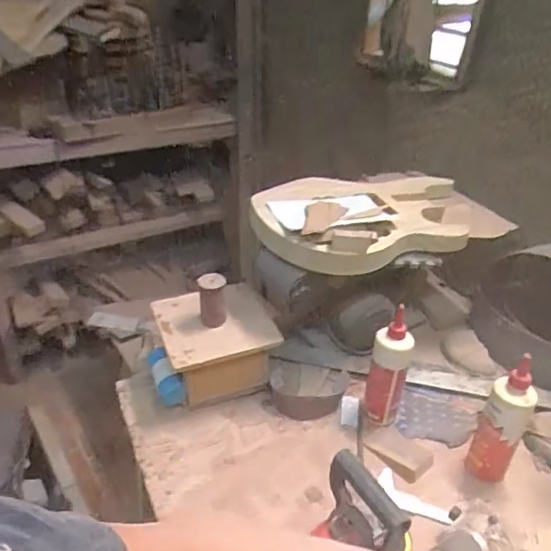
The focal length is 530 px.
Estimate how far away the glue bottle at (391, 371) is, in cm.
95.7
